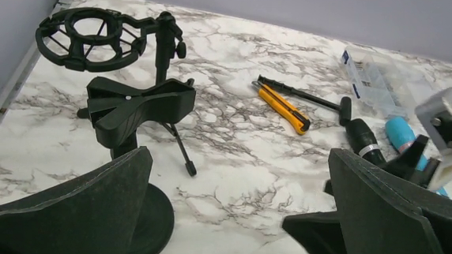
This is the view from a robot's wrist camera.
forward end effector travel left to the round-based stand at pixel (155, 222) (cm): 6.4
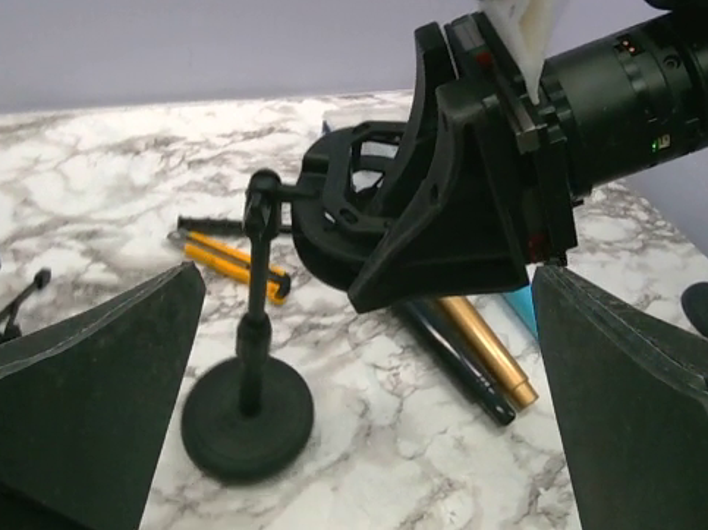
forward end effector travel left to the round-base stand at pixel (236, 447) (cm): 6.6
